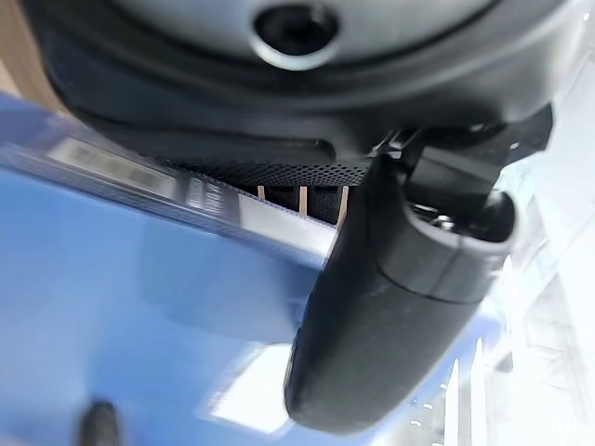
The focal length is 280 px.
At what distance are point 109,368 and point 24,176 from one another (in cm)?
9.1

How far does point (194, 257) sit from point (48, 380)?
105 millimetres

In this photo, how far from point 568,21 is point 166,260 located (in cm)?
11.2

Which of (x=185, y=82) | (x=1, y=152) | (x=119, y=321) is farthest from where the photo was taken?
(x=119, y=321)

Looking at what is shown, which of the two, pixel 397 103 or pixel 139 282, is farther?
pixel 139 282

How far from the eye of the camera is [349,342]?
0.073 metres

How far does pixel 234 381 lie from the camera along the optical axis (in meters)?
0.131

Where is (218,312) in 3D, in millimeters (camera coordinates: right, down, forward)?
(-36, 31, 111)

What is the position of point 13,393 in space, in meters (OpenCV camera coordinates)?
(-0.138, 0.074, 0.127)

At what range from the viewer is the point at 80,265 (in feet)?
0.322

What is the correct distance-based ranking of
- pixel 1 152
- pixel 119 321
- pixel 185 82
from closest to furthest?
1. pixel 185 82
2. pixel 1 152
3. pixel 119 321

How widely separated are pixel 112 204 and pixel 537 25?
4.18 inches

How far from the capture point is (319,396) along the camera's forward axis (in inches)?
3.39

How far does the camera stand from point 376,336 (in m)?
0.070

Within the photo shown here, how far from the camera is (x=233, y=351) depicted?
0.121 m

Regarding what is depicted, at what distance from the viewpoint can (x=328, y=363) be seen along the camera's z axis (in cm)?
7.9

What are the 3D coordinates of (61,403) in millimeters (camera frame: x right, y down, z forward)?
(-121, 82, 135)

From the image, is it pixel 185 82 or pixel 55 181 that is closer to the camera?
pixel 185 82

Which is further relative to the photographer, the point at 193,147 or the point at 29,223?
the point at 29,223

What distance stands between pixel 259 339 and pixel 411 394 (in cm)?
6.1

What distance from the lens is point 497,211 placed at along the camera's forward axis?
60 mm

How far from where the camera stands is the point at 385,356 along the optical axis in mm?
75

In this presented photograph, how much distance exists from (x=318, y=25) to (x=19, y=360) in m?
0.173
